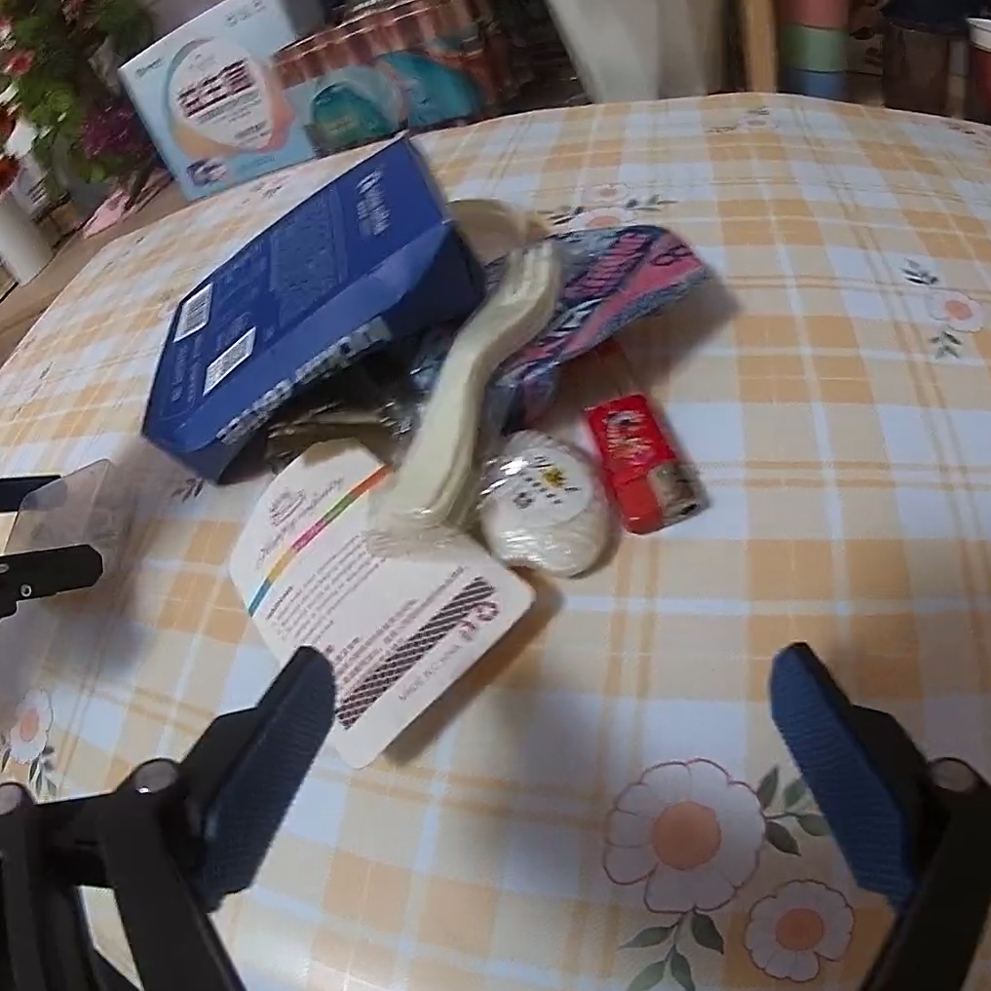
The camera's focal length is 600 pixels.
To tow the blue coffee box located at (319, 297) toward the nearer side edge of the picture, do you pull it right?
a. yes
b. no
b
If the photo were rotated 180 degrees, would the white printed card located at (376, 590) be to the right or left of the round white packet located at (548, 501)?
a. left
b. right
b
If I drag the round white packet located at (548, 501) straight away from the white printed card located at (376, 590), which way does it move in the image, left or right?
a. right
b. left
a
